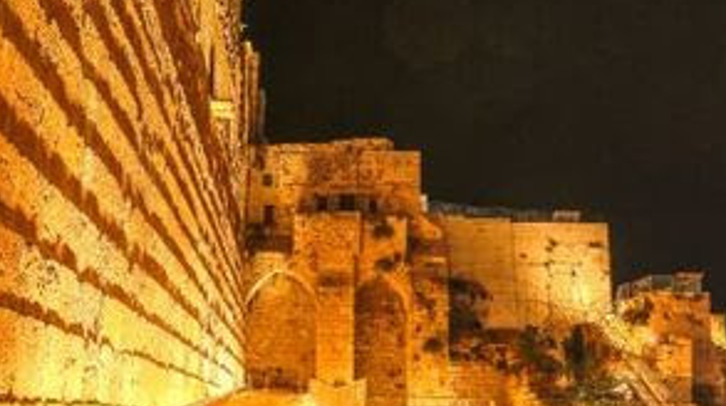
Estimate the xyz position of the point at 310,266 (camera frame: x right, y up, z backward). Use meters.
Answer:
(-2.33, -2.79, -30.51)

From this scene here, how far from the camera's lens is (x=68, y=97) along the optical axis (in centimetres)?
519

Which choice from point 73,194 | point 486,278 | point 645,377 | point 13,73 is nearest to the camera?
point 13,73

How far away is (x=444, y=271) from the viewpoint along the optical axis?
3167 cm

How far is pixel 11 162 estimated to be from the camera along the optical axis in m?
4.17

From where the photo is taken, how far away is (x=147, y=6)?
7.99 meters

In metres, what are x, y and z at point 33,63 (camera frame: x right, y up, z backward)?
(-2.17, 0.92, -4.51)

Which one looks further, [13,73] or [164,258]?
[164,258]

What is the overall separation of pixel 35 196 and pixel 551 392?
27.5m

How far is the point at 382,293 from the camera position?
31.3 m

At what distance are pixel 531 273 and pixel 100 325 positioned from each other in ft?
109

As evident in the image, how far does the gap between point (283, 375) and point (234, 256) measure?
1088 centimetres

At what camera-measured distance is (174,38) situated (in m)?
9.85

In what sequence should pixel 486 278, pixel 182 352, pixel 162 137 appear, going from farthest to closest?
pixel 486 278 > pixel 182 352 > pixel 162 137

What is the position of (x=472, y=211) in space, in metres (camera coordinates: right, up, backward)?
(5.57, -0.60, -38.62)

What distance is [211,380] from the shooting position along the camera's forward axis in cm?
1351

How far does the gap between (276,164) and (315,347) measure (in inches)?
411

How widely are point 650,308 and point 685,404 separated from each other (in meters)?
4.50

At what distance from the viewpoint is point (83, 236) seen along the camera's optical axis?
18.1 feet

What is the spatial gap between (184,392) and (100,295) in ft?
16.0

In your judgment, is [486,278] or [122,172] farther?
[486,278]

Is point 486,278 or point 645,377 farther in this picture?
point 486,278

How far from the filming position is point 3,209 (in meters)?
4.07
